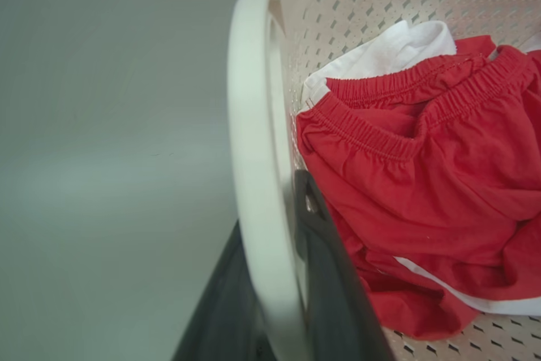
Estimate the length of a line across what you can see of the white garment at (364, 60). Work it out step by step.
True span ≈ 9.9 cm
Endpoints: (304, 83), (448, 29)
Apparent span = √((448 - 304)² + (83 - 29)²) = 154 px
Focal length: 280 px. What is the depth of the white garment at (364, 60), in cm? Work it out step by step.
Depth = focal length · true span / apparent span = 280 · 9.9 / 154 = 18.0 cm
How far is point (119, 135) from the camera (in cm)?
32.4
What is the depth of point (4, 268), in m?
0.30
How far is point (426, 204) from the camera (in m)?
0.16
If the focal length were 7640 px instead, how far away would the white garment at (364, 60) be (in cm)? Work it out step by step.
Depth = focal length · true span / apparent span = 7640 · 9.9 / 154 = 491.1 cm
